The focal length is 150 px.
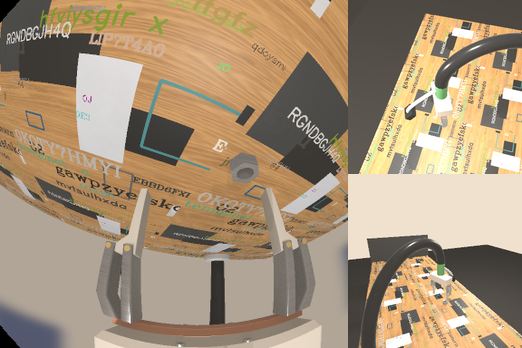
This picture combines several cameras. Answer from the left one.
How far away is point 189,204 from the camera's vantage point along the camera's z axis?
0.204 meters

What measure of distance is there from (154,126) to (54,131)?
0.121m

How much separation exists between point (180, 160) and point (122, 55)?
0.338 feet

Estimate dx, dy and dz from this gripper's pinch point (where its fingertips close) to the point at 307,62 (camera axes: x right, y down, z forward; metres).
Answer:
(0.060, -0.096, -0.071)

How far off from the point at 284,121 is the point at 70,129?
20.0cm

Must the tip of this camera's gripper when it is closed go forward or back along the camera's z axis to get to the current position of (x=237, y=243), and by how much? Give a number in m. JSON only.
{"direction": "forward", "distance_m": 0.210}

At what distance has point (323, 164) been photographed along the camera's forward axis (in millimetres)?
116

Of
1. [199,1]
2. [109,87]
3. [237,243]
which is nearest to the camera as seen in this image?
[199,1]

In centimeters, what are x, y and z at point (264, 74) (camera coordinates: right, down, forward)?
(5.8, -6.7, 7.3)

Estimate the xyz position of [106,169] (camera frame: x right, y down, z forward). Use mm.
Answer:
(-80, -6, 168)

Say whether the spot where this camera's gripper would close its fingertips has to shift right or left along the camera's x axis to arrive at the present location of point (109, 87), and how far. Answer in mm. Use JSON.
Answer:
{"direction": "left", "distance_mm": 79}

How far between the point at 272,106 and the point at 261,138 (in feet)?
0.101

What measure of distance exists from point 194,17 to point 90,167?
0.595 ft

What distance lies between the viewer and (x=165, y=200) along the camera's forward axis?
0.668 ft

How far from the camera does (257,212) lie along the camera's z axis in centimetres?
20.7

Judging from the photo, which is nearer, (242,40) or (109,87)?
(242,40)

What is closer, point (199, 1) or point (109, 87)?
point (199, 1)

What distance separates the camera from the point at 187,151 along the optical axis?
135mm

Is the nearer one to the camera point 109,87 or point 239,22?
point 239,22

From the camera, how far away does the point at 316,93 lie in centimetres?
6.8

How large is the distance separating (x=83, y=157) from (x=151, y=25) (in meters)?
0.150

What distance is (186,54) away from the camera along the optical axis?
2.94 inches

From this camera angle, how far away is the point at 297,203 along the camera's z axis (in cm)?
18.0

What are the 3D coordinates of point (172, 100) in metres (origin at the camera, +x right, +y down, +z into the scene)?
(-0.002, -0.052, 0.101)

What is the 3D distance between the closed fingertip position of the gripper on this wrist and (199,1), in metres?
0.142

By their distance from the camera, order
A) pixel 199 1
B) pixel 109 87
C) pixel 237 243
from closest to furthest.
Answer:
pixel 199 1
pixel 109 87
pixel 237 243

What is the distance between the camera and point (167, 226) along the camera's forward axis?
273 millimetres
